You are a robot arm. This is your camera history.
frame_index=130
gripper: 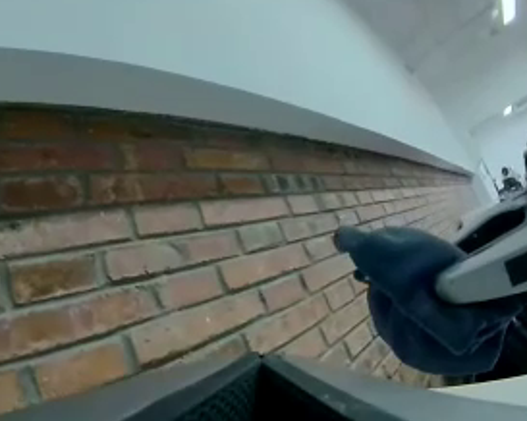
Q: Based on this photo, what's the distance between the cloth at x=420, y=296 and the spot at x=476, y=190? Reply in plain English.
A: Measured in 3D, the distance from the cloth at x=420, y=296 to the spot at x=476, y=190 is 454.1 cm.
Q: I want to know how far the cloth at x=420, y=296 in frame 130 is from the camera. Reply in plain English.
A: The distance from the camera to the cloth at x=420, y=296 in frame 130 comes out to 18.9 cm.
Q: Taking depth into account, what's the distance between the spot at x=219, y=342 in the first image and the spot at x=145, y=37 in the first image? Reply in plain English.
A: The 3D distance between the spot at x=219, y=342 in the first image and the spot at x=145, y=37 in the first image comes to 47.1 cm.
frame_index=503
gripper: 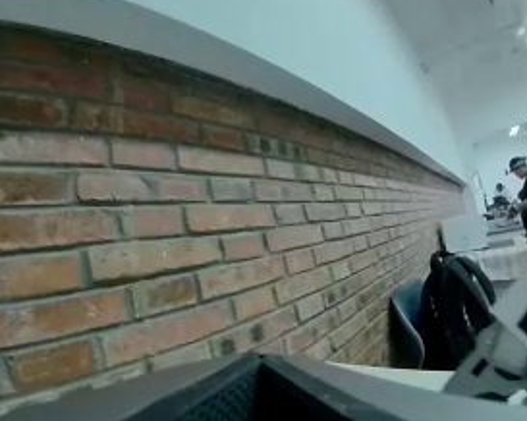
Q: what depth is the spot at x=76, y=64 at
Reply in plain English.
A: Looking through the camera, the spot at x=76, y=64 is about 40.4 cm away.
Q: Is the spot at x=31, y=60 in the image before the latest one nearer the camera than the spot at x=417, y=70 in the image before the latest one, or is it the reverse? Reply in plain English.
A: Of the spot at x=417, y=70 in the image before the latest one and the spot at x=31, y=60 in the image before the latest one, the one nearer the lens is the spot at x=31, y=60 in the image before the latest one.
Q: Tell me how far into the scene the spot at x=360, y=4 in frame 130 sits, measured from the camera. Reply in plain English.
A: In camera coordinates, the spot at x=360, y=4 in frame 130 has a depth of 236.0 cm.
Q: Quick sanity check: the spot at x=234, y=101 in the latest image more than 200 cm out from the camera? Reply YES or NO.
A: NO.
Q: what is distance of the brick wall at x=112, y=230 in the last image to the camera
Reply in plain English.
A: The depth of the brick wall at x=112, y=230 in the last image is 40.2 cm.
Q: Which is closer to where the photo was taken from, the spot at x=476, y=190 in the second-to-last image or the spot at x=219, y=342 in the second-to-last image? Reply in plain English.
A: Out of the spot at x=476, y=190 in the second-to-last image and the spot at x=219, y=342 in the second-to-last image, closest to the camera is the spot at x=219, y=342 in the second-to-last image.
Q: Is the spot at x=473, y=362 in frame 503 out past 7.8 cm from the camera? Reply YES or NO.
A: YES.
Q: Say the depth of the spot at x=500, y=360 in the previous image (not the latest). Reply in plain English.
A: The spot at x=500, y=360 in the previous image (not the latest) sits 73.9 cm from the camera.
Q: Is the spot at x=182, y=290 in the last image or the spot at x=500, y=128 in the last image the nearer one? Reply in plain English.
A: Out of the spot at x=182, y=290 in the last image and the spot at x=500, y=128 in the last image, closest to the camera is the spot at x=182, y=290 in the last image.
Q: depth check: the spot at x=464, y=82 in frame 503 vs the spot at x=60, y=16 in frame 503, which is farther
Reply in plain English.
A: Comparing the spot at x=60, y=16 in frame 503 and the spot at x=464, y=82 in frame 503, the more distant object is the spot at x=464, y=82 in frame 503.
